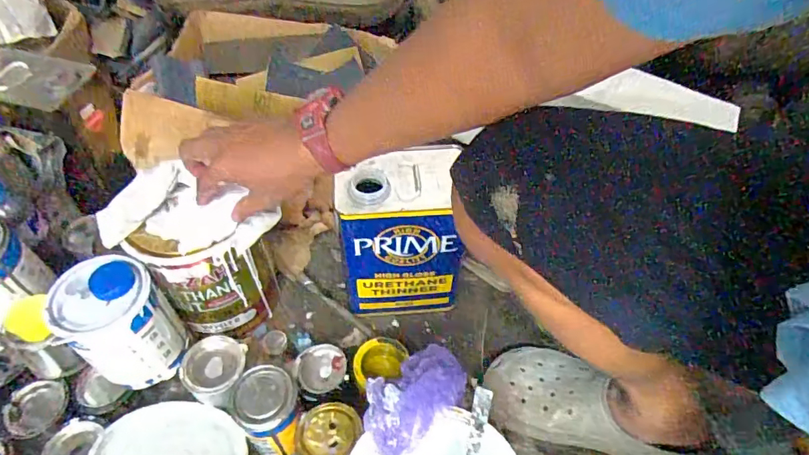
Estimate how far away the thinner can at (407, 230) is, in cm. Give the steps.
Endpoints: (400, 150), (400, 313)
Physical size ≈ 22.0 cm
Apparent size = 313 − 150 = 163 px
Focal length ≈ 490 px
Depth = focal length × physical size / apparent size = 490 × 22.0 / 163 = 66.1 cm
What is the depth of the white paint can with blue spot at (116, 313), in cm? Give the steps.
Endpoints: (57, 278), (179, 366)
Physical size ≈ 17.7 cm
Apparent size = √((179 − 57)² + (366 − 278)²) = 150 px
Depth = focal length × physical size / apparent size = 490 × 17.7 / 150 = 57.8 cm
